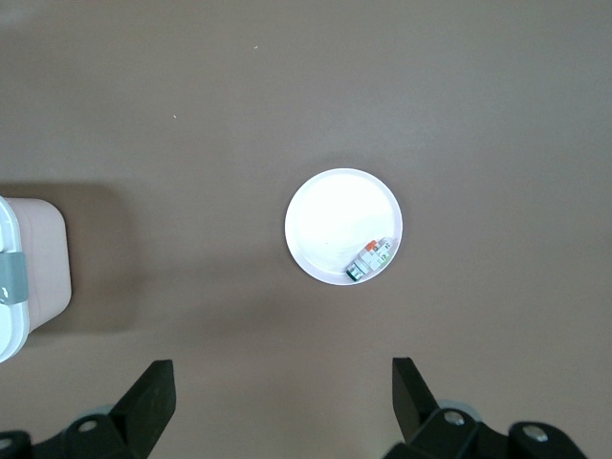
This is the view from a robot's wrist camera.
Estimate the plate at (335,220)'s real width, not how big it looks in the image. 18.7 cm
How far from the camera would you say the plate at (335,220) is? 59.3 cm
